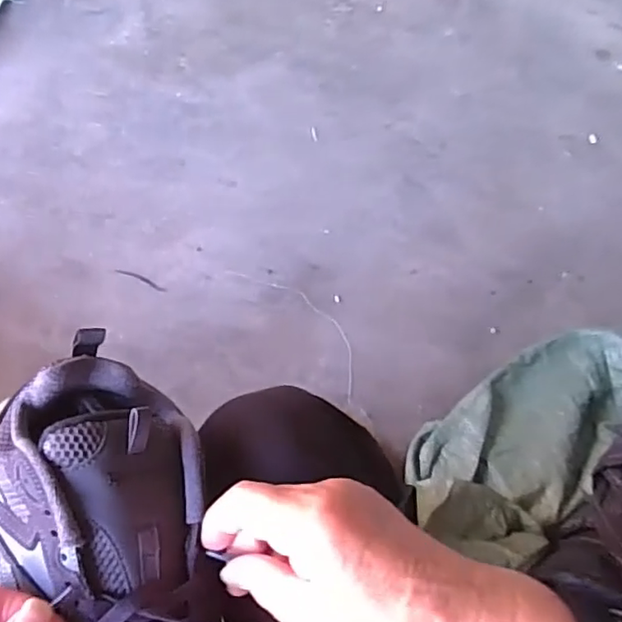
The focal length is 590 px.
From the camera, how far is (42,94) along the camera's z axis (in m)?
0.948

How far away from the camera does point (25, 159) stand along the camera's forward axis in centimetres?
89.5

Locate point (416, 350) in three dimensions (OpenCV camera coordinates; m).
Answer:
(0.135, 0.058, 0.870)

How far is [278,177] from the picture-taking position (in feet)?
3.113

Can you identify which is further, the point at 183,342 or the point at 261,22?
the point at 261,22

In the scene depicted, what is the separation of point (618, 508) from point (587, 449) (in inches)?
6.10

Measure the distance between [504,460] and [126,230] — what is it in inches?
23.87

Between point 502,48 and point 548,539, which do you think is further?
point 502,48

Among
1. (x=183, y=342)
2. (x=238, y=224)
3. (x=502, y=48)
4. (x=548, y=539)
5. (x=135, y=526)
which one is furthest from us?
(x=502, y=48)

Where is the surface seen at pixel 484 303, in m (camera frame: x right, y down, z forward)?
(0.232, -0.007, 0.909)

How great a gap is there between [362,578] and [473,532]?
53.3 cm

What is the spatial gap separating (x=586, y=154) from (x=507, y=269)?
252 millimetres

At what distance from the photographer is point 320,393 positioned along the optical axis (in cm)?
80.9

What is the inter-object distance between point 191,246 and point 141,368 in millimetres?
208

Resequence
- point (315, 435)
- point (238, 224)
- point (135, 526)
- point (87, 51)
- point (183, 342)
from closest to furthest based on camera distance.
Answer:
point (135, 526)
point (315, 435)
point (183, 342)
point (238, 224)
point (87, 51)

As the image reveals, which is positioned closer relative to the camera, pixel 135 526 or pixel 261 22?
pixel 135 526

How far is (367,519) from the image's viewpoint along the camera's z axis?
25.3 cm

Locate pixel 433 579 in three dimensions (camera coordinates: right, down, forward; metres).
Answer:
(0.046, 0.108, 0.244)

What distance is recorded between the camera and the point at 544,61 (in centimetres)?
112.4

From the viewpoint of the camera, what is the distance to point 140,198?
896mm

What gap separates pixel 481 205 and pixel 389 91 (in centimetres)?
25.4

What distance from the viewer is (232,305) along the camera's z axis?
0.846 metres

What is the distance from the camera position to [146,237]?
872 millimetres
